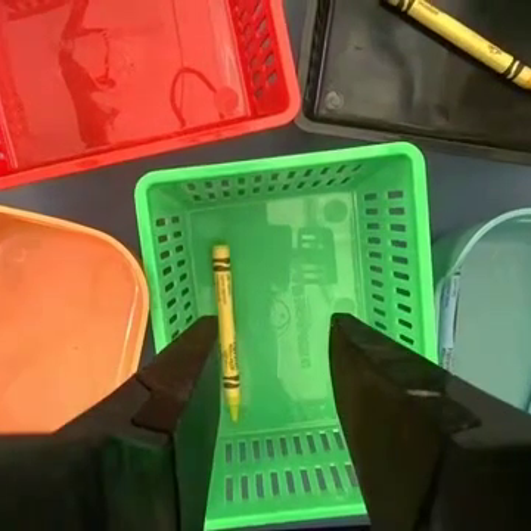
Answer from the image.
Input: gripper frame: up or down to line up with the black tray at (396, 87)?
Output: It's up.
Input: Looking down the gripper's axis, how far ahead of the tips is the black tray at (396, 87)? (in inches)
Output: 6.0 in or so.
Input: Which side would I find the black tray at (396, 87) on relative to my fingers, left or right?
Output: For the black tray at (396, 87), it's right.
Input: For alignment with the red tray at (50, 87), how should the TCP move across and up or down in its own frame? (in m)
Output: Shift 0.097 m to the left and 0.054 m up.
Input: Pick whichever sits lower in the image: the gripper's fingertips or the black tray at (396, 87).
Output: In the image, the gripper's fingertips appear lower than the black tray at (396, 87).
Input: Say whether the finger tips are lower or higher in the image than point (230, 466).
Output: The finger tips are higher in the image.
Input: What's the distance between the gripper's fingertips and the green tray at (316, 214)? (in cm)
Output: My estimate: 14.3 cm.
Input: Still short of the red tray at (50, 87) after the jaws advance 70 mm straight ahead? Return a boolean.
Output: true
